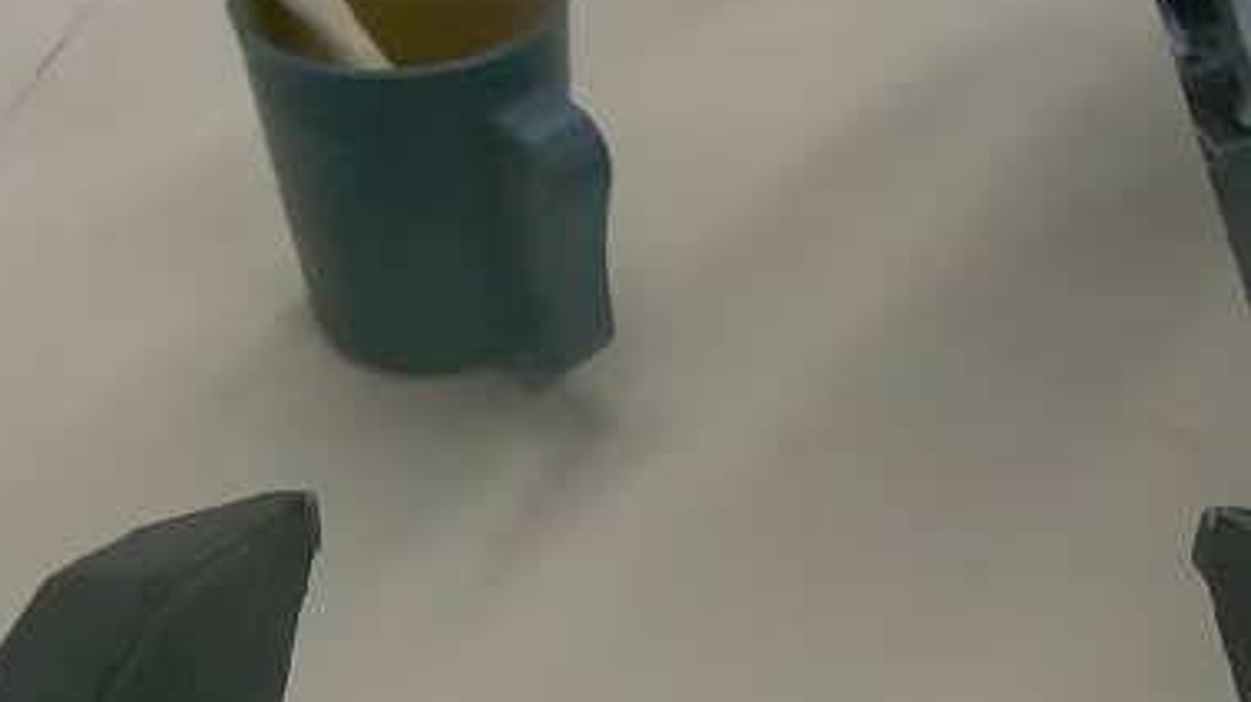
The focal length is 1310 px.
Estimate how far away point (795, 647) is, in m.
0.276
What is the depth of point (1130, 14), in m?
0.449
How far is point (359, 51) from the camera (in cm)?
29.0
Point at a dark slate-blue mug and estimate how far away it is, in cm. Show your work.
Pixel: (448, 180)
Opposite edges: (280, 177), (585, 114)
Apparent span = √((585 − 280)² + (177 − 114)²) = 311 px
Actual span ≈ 7.2 cm
Distance from the camera = focal length × actual span / apparent span = 1310 × 7.2 / 311 = 30.3 cm
